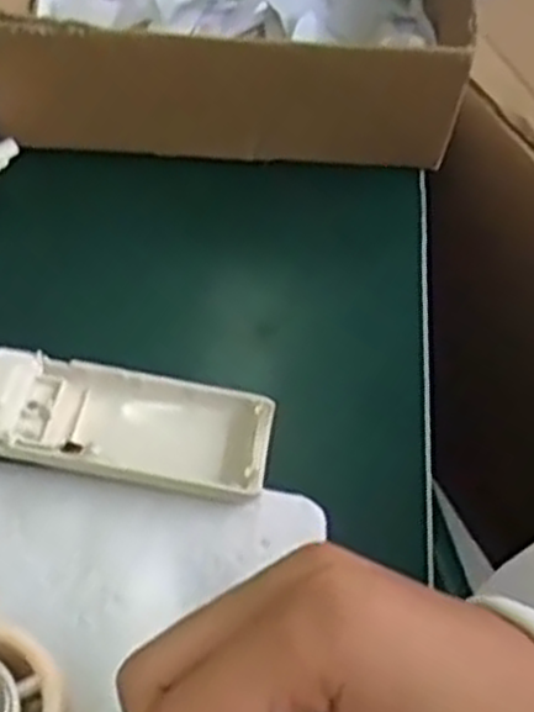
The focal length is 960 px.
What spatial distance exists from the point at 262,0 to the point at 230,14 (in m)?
0.019

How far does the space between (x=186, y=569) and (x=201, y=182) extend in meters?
0.186

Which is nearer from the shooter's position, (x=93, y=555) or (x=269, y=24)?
(x=93, y=555)

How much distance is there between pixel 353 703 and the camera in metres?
0.215

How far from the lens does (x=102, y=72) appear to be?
37.6 cm

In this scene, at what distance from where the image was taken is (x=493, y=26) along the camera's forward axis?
47.3 cm

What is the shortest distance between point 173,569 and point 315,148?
192 millimetres

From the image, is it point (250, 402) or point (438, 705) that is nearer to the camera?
point (438, 705)

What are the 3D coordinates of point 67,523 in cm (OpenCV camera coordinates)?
(-6.8, 5.6, 32.8)

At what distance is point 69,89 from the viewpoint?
0.384 m

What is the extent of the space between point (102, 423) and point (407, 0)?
258 mm

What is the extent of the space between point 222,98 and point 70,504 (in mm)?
173

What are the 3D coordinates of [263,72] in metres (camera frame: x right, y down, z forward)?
(-0.001, -0.112, 0.370)

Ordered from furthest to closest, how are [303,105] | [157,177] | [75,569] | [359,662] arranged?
1. [157,177]
2. [303,105]
3. [75,569]
4. [359,662]

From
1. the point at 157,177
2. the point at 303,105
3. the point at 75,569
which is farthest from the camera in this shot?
the point at 157,177

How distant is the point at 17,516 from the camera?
0.330 metres

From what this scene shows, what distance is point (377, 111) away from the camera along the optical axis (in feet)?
1.279

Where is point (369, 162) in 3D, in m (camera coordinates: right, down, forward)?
(0.045, -0.085, 0.419)

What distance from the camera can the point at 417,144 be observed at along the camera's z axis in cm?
40.9

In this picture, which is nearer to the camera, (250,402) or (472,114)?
(250,402)

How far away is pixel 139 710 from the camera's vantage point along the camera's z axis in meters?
0.227

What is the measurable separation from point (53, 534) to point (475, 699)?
158mm

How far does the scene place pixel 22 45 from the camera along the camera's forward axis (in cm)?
36.1
